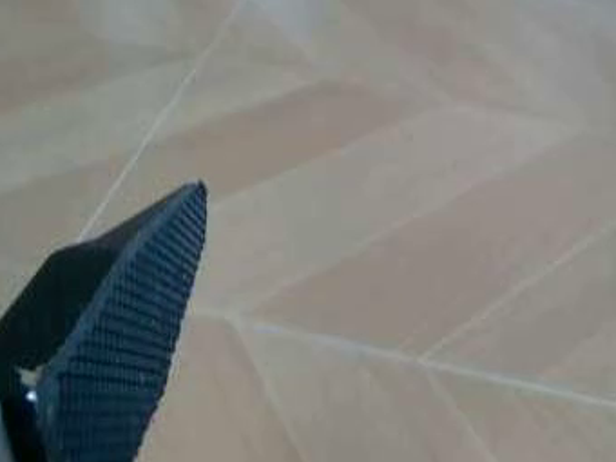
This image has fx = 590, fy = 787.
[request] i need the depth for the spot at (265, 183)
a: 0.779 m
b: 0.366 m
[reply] a
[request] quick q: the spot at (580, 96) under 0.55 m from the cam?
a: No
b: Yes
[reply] a
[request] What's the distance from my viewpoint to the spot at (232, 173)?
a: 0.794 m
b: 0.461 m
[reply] a
